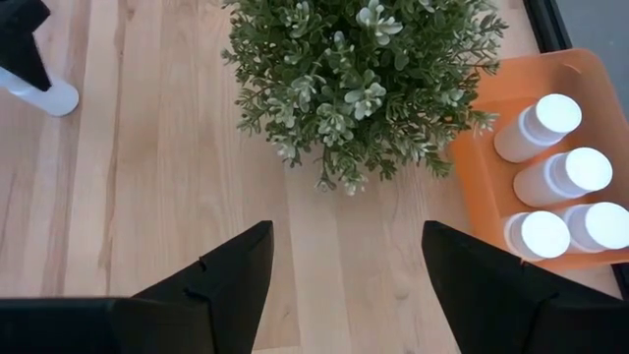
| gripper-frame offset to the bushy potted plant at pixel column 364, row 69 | Right: 0.6 inches, up: 2.0 inches, forward: 3.2 inches. |
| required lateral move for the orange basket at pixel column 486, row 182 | Right. |
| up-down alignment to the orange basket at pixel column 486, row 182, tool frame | Down: 1.6 inches. |
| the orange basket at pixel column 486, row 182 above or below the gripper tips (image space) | Above. |
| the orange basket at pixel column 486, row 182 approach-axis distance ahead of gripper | 6.0 inches. |
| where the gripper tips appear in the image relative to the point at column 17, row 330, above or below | Above. |
